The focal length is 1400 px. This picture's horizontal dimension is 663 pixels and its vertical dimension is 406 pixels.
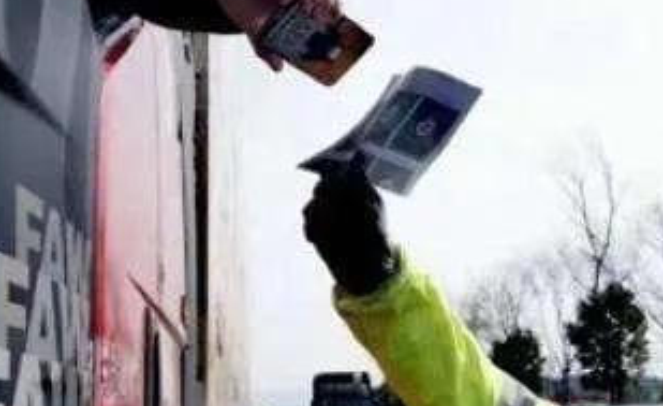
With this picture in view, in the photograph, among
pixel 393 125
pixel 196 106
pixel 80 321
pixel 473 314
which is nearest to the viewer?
pixel 80 321

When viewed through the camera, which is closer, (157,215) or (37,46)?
(37,46)

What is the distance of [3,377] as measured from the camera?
4.42 feet

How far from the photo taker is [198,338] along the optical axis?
5.33m

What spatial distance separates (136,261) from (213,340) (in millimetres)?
3808

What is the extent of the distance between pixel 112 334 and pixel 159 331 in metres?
0.87

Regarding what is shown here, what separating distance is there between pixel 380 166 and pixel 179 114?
1880mm

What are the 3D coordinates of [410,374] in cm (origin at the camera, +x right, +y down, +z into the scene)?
(12, 27, 221)

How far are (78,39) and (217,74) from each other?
490cm

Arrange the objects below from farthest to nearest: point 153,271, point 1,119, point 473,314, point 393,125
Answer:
point 473,314 > point 153,271 > point 393,125 > point 1,119

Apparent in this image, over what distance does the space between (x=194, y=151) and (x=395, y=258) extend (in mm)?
3632

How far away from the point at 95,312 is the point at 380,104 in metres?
0.58

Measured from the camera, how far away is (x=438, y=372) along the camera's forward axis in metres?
2.20

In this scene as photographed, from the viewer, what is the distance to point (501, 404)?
7.41ft

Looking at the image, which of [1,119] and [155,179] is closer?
[1,119]

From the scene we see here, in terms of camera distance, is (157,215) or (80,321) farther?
(157,215)

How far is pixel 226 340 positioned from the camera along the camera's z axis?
7141 millimetres

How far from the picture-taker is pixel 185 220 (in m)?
4.18

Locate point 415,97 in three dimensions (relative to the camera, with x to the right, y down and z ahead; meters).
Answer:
(0.13, -0.16, 2.11)

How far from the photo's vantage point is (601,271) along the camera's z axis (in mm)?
38857

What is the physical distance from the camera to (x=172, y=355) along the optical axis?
341 centimetres

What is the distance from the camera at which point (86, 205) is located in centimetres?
179

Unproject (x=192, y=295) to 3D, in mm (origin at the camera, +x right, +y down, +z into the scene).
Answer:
(-480, 317, 4796)
